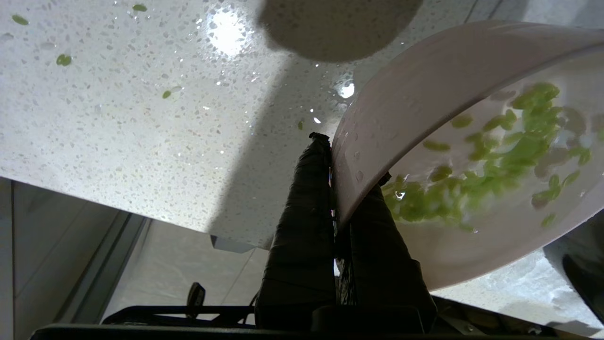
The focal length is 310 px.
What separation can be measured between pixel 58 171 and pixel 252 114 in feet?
0.595

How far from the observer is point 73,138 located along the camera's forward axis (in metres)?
0.251

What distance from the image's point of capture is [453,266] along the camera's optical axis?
0.168 meters

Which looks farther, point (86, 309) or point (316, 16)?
point (86, 309)

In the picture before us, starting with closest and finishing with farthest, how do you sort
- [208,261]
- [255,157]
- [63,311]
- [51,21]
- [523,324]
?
[51,21] → [255,157] → [523,324] → [63,311] → [208,261]

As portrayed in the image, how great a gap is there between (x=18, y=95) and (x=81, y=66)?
57mm

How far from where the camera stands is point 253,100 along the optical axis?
24.6 centimetres

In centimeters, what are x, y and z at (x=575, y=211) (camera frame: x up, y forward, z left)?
(-1.8, 14.0, -12.7)

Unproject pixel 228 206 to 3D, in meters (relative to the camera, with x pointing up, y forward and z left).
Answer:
(-0.034, 0.309, 0.073)

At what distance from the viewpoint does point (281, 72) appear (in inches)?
9.20

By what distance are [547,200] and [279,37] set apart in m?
0.188

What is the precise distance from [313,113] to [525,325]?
0.527 meters

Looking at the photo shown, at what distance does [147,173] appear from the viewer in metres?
0.277

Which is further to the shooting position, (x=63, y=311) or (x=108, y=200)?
(x=63, y=311)

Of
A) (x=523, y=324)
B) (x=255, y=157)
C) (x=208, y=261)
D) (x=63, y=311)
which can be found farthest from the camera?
(x=208, y=261)

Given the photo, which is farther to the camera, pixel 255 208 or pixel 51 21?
pixel 255 208

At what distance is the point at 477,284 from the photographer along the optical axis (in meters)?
0.407

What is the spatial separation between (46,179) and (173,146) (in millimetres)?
122

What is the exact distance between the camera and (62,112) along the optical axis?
0.778ft

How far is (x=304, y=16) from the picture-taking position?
0.692ft

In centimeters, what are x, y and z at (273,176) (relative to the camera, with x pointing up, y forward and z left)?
(-0.4, 29.2, 2.6)

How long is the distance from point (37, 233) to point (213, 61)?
43.3 cm

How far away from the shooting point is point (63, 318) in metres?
0.806
